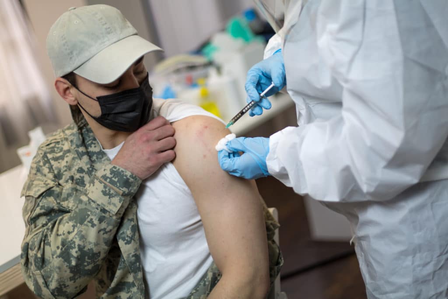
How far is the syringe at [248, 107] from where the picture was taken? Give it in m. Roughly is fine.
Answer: 1.44 m
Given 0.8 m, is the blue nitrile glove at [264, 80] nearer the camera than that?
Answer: nope
